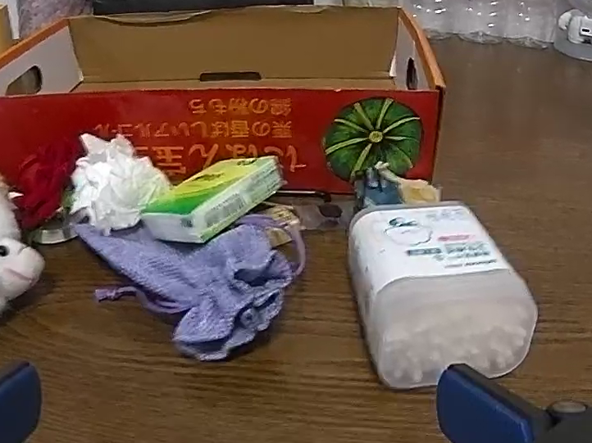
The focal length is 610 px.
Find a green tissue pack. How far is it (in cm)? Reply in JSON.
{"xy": [216, 196], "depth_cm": 30.6}
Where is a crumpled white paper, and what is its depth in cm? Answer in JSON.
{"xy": [116, 185], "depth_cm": 32.4}
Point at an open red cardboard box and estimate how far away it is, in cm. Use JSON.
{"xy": [189, 131], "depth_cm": 36.8}
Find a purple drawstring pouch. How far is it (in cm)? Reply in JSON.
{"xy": [216, 288], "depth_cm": 25.4}
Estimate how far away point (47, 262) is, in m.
0.330
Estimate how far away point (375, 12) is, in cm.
52.0
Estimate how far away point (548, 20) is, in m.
0.642
